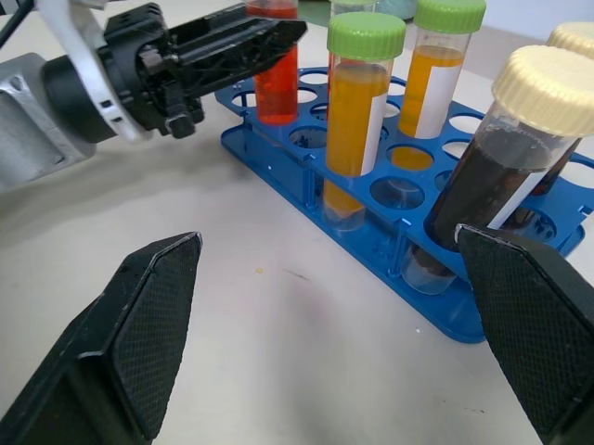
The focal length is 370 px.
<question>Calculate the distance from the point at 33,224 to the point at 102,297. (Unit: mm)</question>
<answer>215</answer>
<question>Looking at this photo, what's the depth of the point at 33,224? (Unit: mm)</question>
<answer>234</answer>
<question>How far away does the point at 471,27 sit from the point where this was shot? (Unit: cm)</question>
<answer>18.2</answer>
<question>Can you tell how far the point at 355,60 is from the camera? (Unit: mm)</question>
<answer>157</answer>
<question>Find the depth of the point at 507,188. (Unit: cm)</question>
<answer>12.8</answer>
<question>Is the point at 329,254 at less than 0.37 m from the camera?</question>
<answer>yes</answer>
